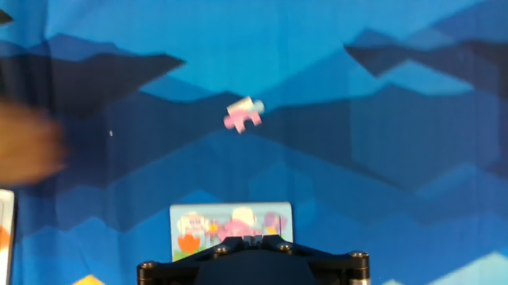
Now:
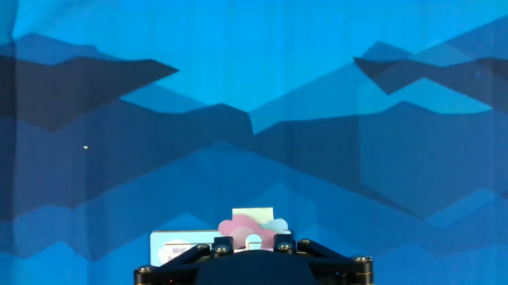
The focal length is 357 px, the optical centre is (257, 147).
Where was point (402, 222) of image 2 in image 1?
[391, 193]
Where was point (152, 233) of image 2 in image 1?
[171, 208]
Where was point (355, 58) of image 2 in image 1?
[344, 46]
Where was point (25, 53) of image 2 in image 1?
[56, 51]
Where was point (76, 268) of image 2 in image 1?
[108, 237]
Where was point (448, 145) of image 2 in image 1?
[433, 122]
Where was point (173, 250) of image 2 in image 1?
[189, 221]
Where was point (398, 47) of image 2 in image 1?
[385, 34]
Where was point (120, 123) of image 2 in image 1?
[139, 112]
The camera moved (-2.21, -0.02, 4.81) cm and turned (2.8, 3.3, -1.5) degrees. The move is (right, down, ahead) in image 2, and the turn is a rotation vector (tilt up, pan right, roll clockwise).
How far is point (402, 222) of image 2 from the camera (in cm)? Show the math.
Same point in image 1: (391, 193)
Lens distortion: small
Corrected for the turn = (391, 193) rotated by (-2.8, -3.3, 1.5) degrees = (367, 213)
Parallax in x = 367 - 402 = -35 px
Pixels from centre = 367 - 257 = 110 px
Depth = (focal length * move right - pixels from centre * move ahead) / parallax = (357 * (-2.21) - 110 * 4.81) / (-35) = (-788.97 - 529.1) / (-35) = -1318.07 / (-35) = 37.7 cm
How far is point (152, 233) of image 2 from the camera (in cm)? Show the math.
Same point in image 1: (171, 208)
Lens distortion: small
Corrected for the turn = (171, 208) rotated by (-2.8, -3.3, 1.5) degrees = (146, 225)
Parallax in y = 225 - 233 = -8 px, too small to triangulate
Depth: about 38.3 cm
